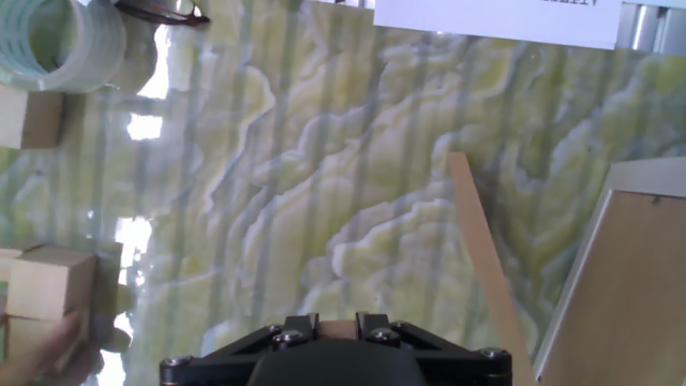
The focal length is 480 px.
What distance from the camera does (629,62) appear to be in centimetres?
42.5

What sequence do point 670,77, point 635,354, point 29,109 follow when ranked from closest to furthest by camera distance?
point 635,354, point 29,109, point 670,77

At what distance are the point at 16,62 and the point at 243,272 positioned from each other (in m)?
0.258

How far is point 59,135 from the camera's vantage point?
0.446 metres

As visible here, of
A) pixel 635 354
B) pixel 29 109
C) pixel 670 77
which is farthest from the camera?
pixel 670 77

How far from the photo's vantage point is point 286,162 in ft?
1.452

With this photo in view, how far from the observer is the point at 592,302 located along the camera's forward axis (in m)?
0.368

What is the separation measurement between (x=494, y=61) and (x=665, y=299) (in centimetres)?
24.3

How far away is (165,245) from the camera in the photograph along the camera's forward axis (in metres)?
0.455

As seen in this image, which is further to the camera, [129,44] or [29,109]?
[129,44]

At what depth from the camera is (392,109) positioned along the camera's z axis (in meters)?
0.435

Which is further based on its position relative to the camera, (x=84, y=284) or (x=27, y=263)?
(x=84, y=284)

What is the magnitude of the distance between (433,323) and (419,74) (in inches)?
9.04

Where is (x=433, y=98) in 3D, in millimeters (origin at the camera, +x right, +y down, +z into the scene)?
(78, -81, 433)

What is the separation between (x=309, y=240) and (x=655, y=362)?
0.926 ft

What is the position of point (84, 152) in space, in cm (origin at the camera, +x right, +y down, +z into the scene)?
(-24.1, -3.3, 44.7)

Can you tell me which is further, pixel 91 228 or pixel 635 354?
pixel 91 228

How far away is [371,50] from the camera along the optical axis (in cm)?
43.0

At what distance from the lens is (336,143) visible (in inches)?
17.31

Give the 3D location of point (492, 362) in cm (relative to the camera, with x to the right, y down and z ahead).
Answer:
(3.8, 4.5, 12.5)

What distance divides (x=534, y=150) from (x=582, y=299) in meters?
0.132

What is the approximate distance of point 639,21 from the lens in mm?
422
